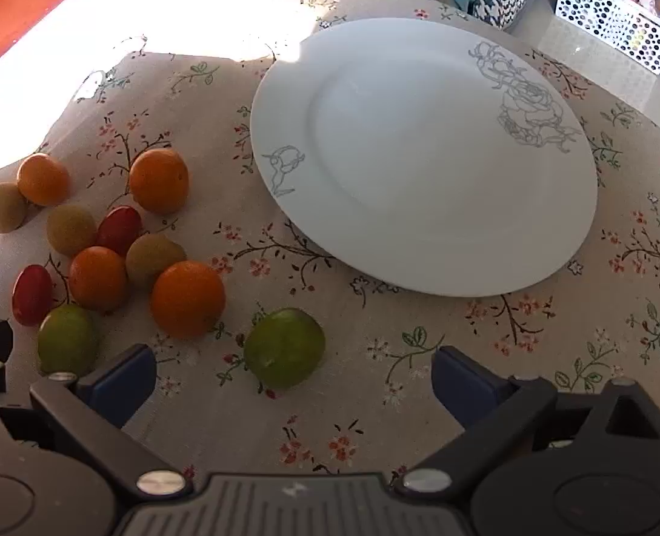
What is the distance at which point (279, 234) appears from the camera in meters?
0.220

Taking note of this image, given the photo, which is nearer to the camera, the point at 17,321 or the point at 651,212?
the point at 17,321

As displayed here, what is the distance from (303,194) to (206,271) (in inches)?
2.49

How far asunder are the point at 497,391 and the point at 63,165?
0.257m

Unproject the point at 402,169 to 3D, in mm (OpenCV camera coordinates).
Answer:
(39, -53, 238)

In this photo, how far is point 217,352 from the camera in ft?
0.627

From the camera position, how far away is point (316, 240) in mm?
203

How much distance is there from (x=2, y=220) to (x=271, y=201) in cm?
15.2

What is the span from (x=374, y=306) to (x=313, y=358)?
0.046m

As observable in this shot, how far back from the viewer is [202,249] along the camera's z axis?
215mm

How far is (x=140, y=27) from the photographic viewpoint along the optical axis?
29.4 centimetres

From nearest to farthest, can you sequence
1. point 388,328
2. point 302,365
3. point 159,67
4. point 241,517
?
point 241,517, point 302,365, point 388,328, point 159,67

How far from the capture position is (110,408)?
0.096 meters

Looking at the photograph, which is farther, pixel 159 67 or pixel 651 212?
pixel 159 67

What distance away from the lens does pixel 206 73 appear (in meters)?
0.269

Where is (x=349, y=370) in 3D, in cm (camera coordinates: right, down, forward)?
(0.9, 4.4, 19.2)

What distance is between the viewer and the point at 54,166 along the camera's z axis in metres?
0.208

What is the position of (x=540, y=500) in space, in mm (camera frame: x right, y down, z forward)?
(30, 33, 52)

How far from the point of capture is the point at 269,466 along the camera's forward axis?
0.169 metres

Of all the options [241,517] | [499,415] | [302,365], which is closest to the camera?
[241,517]

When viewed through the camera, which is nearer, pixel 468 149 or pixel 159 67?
pixel 468 149

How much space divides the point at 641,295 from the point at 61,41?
17.98 inches

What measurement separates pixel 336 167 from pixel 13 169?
0.669 feet
